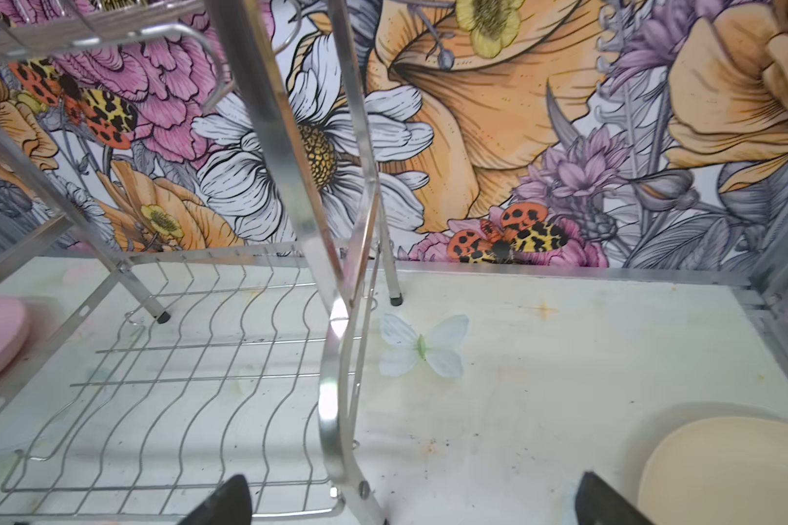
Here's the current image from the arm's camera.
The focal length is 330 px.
How should the gripper move sideways to line up with the plate located at <770, 500>: to the left or to the right?
[1] left [2] right
=> 2
In this wrist-camera shot, is the plate located at <770, 500> to the right or the left of the rack located at <208, 394>?
[1] left [2] right
=> 2
Benchmarked against the rack located at <208, 394>, is the plate located at <770, 500> farther or closer from the viewer's standpoint?
[1] farther [2] closer
=> 2
Down or up: in the picture, where is the rack located at <208, 394> compared with the plate located at <770, 500>?
[1] up [2] down
=> 1
